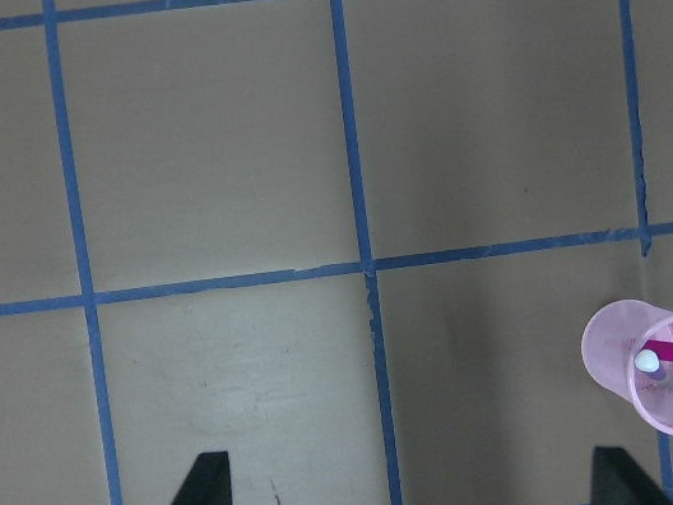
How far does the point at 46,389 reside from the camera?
51.7 centimetres

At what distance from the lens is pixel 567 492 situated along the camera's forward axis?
515mm

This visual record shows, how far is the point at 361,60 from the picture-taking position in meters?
0.498

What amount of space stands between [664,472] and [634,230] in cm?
21.8

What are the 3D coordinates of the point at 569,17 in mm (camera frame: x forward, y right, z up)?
(493, 198, 200)

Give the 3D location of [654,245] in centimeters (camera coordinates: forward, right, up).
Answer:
(50.3, 27.6, 0.6)

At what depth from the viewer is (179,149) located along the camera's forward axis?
50.4 centimetres

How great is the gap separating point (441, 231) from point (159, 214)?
240 millimetres

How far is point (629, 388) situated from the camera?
41.8 centimetres

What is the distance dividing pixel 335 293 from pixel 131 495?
9.80 inches

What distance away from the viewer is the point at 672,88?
49.5 cm

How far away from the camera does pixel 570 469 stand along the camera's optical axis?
51.4 cm

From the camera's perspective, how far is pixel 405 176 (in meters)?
0.502

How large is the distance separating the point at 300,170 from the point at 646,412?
0.325 m

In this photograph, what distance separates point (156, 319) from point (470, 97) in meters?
0.328

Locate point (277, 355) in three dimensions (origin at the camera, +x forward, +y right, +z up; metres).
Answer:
(0.512, -0.051, -0.088)

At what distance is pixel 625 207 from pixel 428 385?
0.230 meters

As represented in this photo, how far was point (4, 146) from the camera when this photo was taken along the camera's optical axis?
506 millimetres
